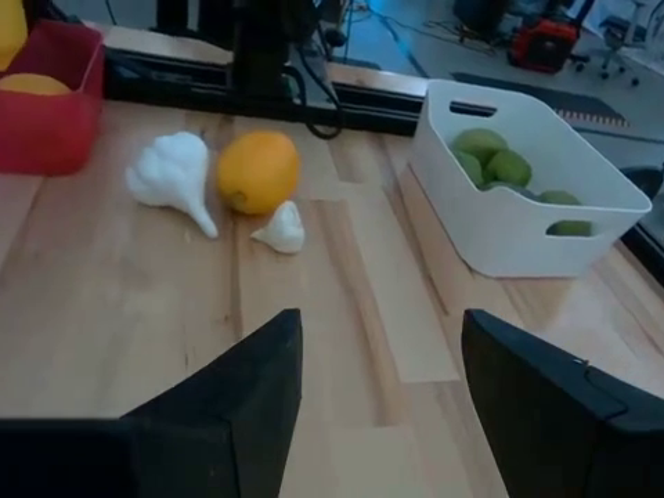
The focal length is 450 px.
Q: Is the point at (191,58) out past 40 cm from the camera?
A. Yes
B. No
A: A
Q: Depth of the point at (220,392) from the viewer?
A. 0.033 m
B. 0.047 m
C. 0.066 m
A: C
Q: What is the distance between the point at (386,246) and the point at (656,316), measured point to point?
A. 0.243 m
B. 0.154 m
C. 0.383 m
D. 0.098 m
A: A
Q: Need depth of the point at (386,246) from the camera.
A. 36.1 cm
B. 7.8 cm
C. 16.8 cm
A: A
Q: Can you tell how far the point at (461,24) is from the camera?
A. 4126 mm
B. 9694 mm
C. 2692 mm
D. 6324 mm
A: A
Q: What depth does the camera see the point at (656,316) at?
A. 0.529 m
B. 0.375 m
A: B
